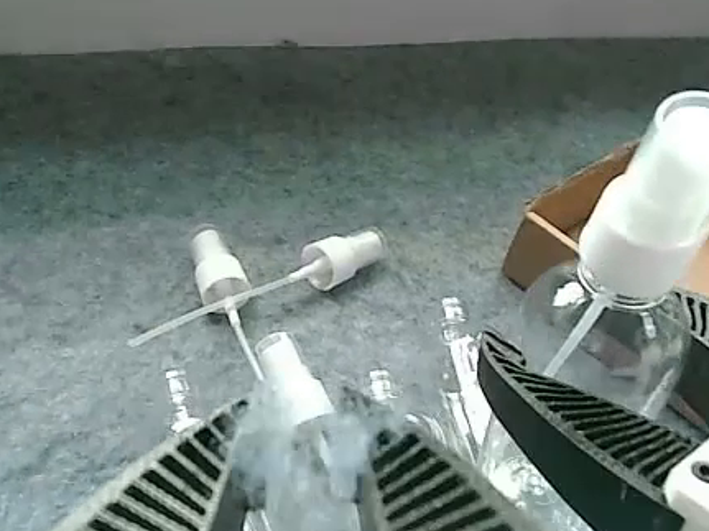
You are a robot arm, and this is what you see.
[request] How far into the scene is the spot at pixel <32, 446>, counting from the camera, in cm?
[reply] About 27.5 centimetres.
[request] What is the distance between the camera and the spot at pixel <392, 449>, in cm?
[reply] I'd estimate 11.2 centimetres.
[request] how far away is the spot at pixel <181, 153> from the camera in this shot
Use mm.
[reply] Its depth is about 408 millimetres.
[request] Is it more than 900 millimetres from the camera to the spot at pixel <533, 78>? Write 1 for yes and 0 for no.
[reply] 0
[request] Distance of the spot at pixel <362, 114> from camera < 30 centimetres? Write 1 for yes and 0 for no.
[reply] 0
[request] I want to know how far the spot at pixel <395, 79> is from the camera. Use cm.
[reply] Maybe 49.7 centimetres.
